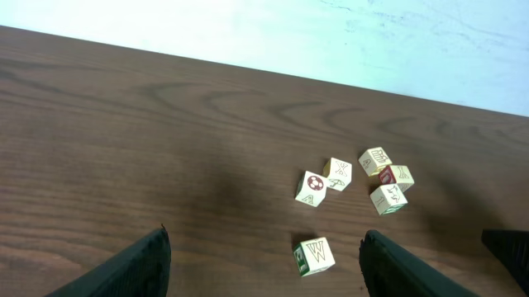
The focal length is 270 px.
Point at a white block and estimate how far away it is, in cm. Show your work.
Location: (388, 198)
Edge pixels: (374, 205), (401, 191)
Span in the image = √((401 − 374)² + (205 − 191)²) = 30 px
Real span ≈ 4.0 cm
Depth = focal length × real span ÷ span in the image = 270 × 4.0 ÷ 30 = 36.0 cm
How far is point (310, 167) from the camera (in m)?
0.385
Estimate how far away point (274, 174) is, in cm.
36.4
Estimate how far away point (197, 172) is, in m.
0.340
